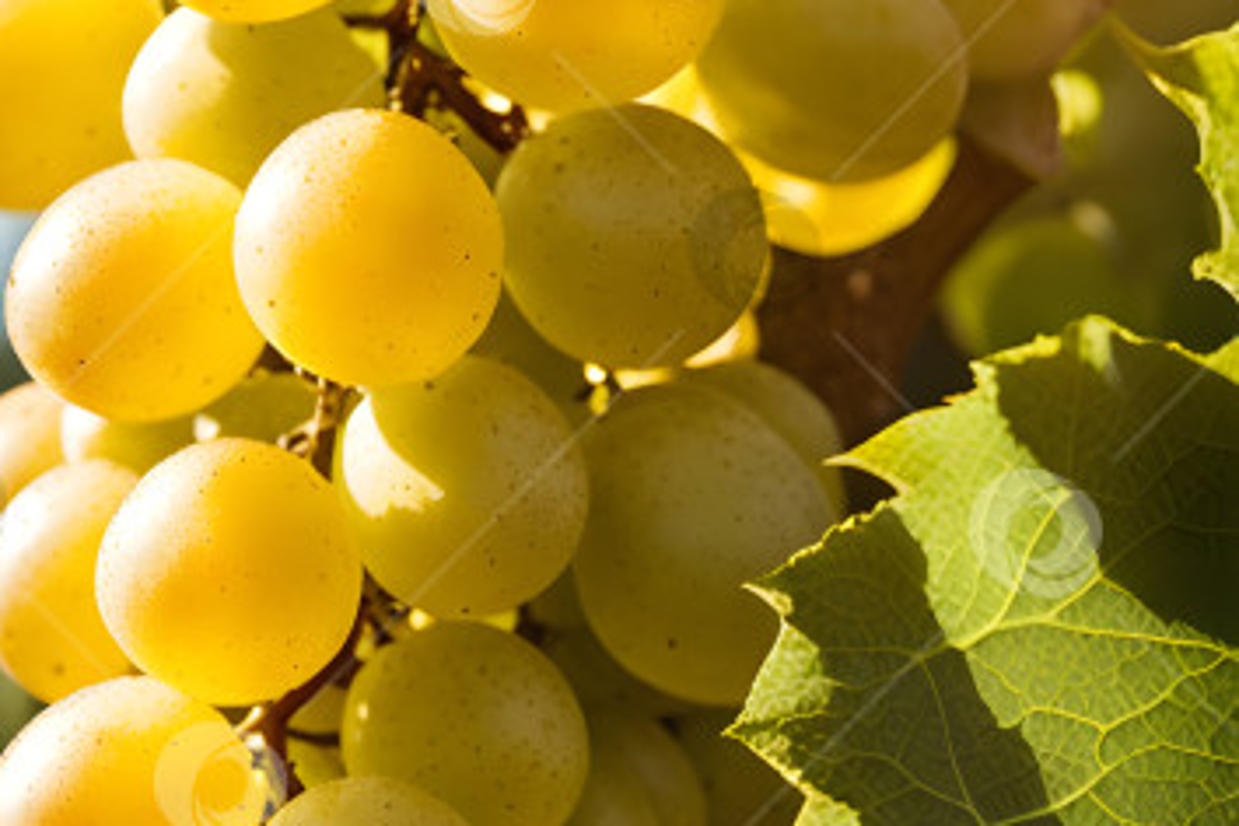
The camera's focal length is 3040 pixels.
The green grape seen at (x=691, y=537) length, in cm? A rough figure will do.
2 cm
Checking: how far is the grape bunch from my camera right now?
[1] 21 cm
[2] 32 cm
1
